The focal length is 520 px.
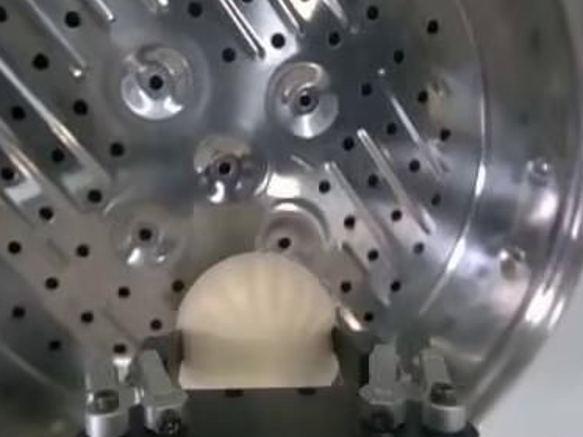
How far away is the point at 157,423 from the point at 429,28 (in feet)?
0.73

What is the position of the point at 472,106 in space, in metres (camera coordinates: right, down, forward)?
(0.093, -0.057, 0.275)

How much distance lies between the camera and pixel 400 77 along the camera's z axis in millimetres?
263

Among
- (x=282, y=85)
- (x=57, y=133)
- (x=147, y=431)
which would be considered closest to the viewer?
(x=147, y=431)

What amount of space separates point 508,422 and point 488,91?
429 mm

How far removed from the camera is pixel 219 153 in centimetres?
24.8

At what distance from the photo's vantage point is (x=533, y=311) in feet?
0.81

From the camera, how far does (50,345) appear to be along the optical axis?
0.802ft

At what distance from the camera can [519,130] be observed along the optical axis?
26.5 centimetres

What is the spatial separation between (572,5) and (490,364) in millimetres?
159

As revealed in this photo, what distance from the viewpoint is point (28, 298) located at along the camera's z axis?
235mm

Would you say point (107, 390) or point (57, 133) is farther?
point (57, 133)

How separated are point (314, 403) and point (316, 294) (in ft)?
0.26

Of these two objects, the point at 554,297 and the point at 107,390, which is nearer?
the point at 107,390

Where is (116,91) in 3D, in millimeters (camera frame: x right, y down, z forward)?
(-80, -58, 229)

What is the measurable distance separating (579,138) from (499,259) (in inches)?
2.69

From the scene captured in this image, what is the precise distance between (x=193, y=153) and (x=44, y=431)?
0.14 m

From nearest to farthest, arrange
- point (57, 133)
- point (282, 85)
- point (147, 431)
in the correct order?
point (147, 431), point (57, 133), point (282, 85)

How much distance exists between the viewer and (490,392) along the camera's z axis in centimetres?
25.4

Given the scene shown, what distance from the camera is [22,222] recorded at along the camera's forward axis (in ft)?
0.75

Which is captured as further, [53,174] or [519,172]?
[519,172]

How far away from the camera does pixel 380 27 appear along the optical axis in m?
0.26

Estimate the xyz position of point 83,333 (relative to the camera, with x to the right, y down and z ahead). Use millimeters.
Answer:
(-104, 57, 247)
